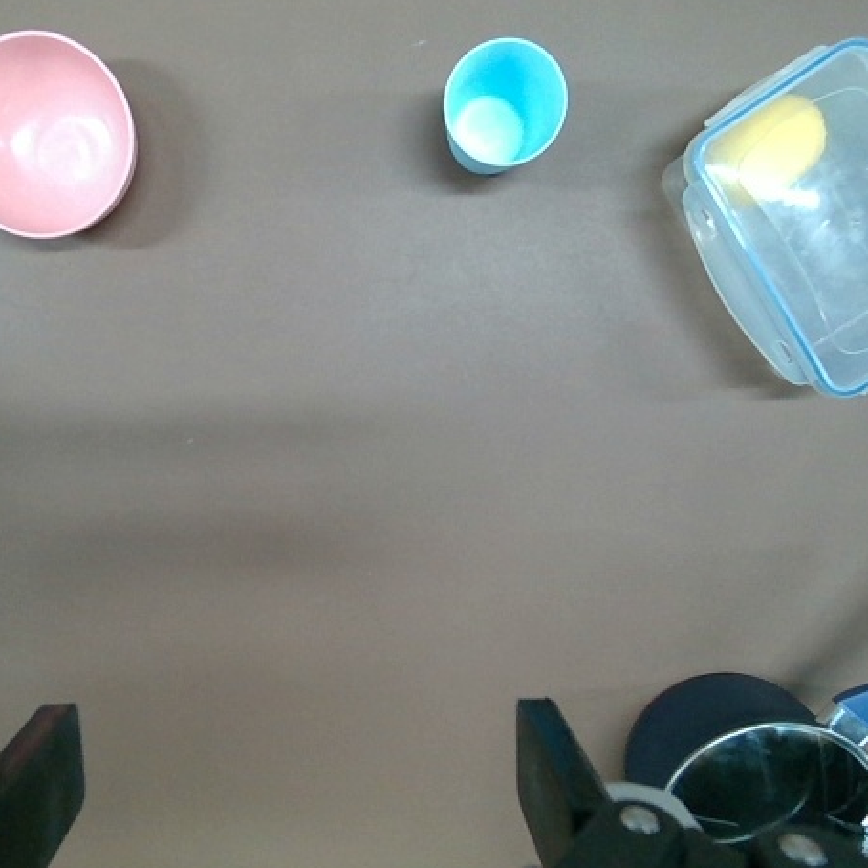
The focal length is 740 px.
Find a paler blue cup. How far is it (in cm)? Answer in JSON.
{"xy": [505, 92], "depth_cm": 51.7}
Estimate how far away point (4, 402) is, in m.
0.58
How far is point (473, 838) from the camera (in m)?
0.62
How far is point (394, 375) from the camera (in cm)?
56.5
